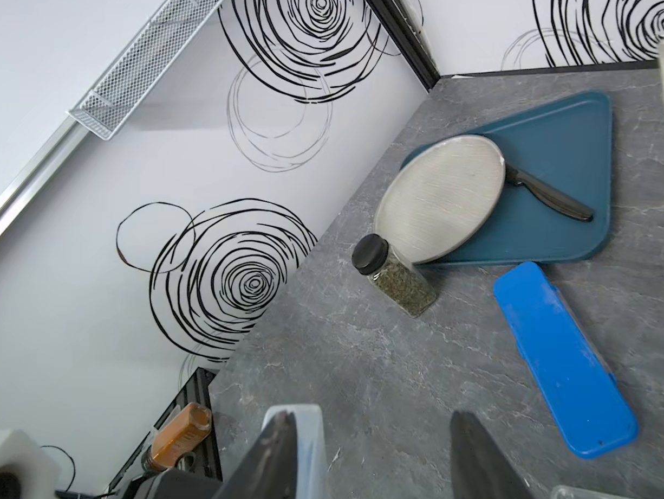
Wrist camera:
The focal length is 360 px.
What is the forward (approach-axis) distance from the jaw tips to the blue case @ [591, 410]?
Roughly 11.8 cm
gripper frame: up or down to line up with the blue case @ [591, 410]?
Down
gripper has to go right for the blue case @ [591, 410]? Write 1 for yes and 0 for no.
1
